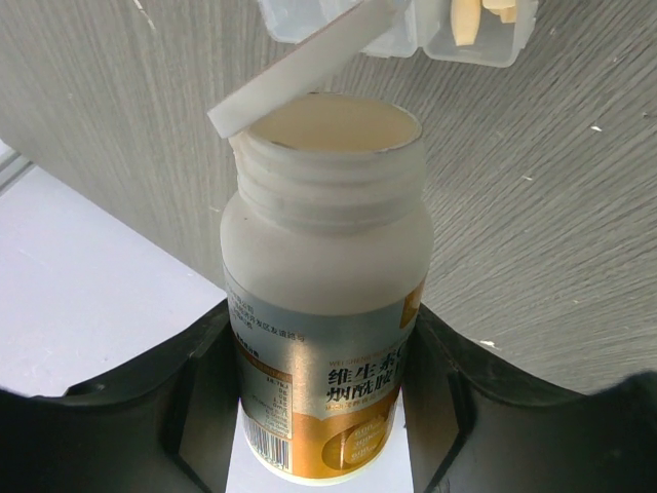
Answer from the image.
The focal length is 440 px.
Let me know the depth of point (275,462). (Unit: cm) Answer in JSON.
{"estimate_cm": 12.1}
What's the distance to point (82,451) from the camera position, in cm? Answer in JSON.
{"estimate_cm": 5.2}
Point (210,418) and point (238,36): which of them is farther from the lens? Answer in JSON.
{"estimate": "point (238,36)"}
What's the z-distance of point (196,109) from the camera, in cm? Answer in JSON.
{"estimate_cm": 27.1}
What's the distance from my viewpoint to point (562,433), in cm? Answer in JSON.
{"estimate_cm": 4.9}
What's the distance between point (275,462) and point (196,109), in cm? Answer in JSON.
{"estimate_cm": 21.8}
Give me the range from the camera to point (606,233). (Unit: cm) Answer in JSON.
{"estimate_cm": 17.9}
